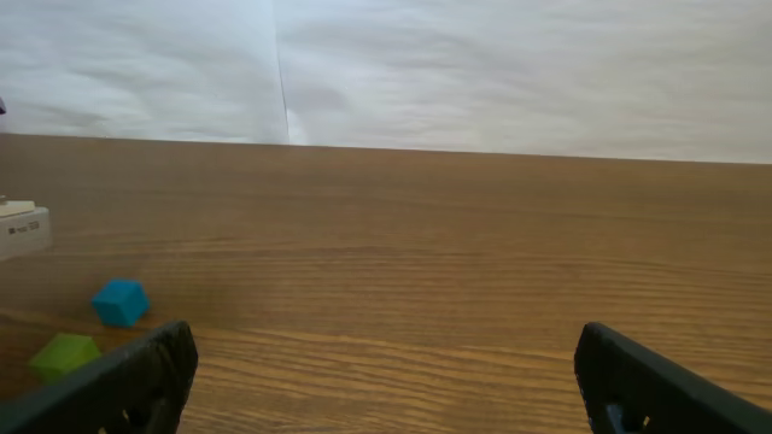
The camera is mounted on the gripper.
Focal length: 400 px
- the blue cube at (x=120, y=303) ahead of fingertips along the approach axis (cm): 17
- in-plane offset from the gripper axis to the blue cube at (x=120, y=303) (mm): left 216 and down 134
